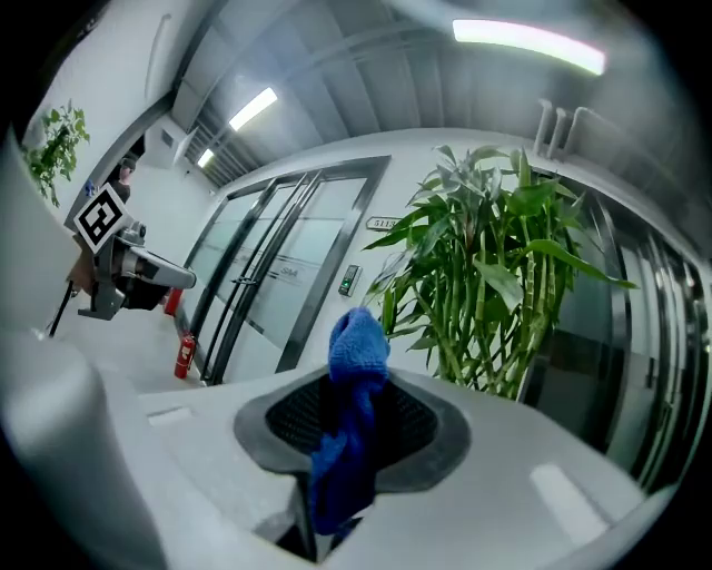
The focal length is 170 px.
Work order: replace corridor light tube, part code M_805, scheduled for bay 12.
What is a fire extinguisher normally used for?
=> It is normally used to put out small fires.
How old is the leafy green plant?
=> The photo can't show how old the plant is.
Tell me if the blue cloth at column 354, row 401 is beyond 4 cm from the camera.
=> Yes.
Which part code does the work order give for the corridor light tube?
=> The work order gives the part code M_805.
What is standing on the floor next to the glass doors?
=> A red fire extinguisher is standing on the floor next to the glass doors.
